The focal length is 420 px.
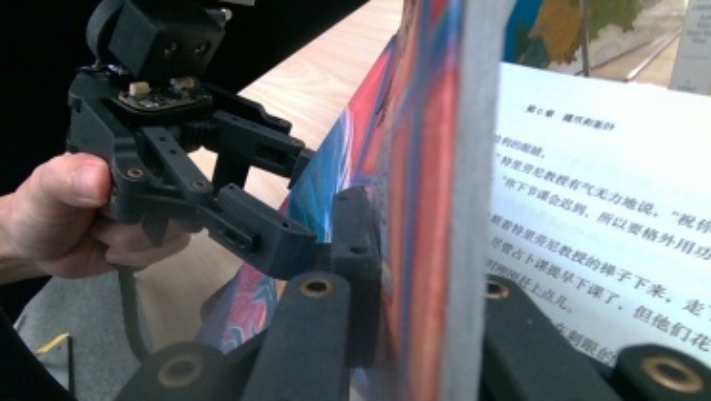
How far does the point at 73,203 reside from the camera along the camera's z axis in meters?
0.177

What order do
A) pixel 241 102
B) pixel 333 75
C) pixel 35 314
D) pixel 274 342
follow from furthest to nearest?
pixel 35 314, pixel 333 75, pixel 241 102, pixel 274 342

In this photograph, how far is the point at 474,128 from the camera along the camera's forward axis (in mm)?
49

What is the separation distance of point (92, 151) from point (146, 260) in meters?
0.076

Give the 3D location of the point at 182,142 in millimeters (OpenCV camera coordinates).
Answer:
(-85, -29, 200)

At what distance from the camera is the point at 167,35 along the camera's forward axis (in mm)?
171

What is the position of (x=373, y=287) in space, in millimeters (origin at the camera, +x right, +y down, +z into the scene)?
(4, 17, 82)

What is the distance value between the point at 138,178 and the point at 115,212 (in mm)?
18

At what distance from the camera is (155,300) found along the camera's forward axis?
0.993 ft

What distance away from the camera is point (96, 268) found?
23.0cm

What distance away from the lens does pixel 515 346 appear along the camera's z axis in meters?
0.058

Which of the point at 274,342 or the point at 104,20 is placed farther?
the point at 104,20

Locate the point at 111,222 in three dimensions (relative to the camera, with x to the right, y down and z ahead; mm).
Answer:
(-127, 11, 211)

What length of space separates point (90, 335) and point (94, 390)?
9.62 inches

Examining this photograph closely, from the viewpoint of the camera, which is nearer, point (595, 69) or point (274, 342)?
point (274, 342)

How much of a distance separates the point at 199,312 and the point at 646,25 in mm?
364

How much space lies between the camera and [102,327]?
140.3 centimetres

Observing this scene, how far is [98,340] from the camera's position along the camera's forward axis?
1.366 metres

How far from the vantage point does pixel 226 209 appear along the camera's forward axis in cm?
15.5

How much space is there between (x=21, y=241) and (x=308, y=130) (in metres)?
0.239

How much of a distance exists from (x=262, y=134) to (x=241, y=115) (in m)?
0.027

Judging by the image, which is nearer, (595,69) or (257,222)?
(257,222)

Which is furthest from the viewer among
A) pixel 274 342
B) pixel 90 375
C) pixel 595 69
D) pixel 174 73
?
pixel 90 375
